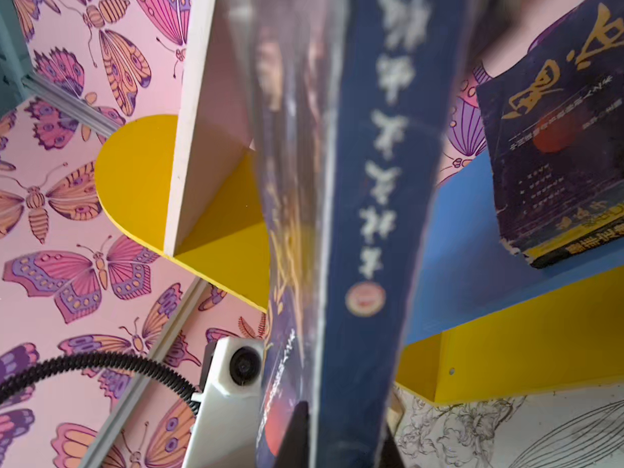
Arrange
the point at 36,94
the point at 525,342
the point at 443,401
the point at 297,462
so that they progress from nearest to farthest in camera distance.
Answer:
the point at 297,462, the point at 525,342, the point at 443,401, the point at 36,94

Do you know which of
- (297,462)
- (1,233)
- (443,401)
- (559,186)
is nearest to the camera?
(297,462)

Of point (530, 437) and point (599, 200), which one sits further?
point (530, 437)

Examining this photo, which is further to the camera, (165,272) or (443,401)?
(165,272)

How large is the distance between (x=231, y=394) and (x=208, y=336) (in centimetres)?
59.8

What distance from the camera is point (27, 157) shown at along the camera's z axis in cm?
78.7

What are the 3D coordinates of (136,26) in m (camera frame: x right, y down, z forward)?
(-0.311, -0.348, 0.624)

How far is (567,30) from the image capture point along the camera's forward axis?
230 mm

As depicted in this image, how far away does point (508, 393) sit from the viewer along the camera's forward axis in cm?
36.4

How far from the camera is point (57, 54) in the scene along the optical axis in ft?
2.470

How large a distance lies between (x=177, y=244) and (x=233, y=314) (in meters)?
0.432

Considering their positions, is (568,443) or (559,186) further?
(568,443)

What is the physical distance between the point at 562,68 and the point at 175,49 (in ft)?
2.023

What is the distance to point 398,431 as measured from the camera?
0.518m

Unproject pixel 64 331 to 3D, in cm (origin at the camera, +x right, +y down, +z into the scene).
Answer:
(-46.7, 17.4, 68.7)

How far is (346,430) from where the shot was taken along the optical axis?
61 mm

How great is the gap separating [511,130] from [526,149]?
2.6cm

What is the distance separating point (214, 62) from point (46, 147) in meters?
0.808

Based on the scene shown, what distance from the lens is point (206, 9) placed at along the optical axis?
17.3 cm

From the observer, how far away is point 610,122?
6.95 inches

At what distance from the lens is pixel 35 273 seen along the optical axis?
70.8cm

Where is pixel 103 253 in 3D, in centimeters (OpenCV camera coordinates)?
(-44.2, 3.9, 76.2)

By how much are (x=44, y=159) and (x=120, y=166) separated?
518mm
